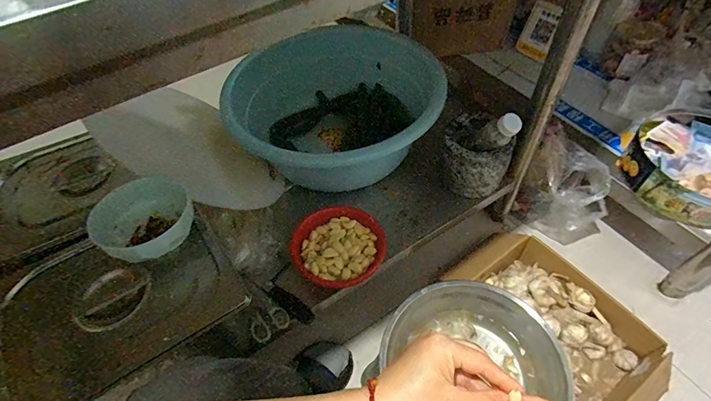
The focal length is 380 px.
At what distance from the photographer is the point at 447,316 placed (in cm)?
62.6

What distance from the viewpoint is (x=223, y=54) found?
267 mm

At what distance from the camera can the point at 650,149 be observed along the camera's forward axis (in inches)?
32.98

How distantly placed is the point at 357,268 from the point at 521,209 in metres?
0.502

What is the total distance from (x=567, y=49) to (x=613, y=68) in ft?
1.889

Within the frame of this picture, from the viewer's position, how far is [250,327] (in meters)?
0.679

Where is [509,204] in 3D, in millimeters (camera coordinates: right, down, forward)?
(387, 9, 961)

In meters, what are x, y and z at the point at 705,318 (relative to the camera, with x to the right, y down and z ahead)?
(0.777, 0.263, 0.848)

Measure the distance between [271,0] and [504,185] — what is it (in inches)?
28.15

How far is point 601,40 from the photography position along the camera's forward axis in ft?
3.489

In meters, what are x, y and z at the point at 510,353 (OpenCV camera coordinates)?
(0.240, 0.237, 0.590)

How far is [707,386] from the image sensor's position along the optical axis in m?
0.776

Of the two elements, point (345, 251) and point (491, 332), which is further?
point (345, 251)

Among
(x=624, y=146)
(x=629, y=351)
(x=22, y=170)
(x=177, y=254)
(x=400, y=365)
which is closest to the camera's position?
(x=400, y=365)

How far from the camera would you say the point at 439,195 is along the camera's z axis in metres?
0.839

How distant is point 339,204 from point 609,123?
2.453 ft

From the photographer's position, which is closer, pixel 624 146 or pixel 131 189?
pixel 131 189

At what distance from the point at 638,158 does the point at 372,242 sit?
1.971ft

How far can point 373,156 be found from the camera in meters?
0.744

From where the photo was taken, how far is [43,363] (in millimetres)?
507

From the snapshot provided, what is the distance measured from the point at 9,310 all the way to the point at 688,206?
1.150 meters

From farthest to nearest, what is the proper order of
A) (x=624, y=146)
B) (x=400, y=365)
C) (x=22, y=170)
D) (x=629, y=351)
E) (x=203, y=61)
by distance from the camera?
(x=624, y=146) > (x=629, y=351) > (x=22, y=170) > (x=400, y=365) > (x=203, y=61)

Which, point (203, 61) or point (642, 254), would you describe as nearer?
point (203, 61)
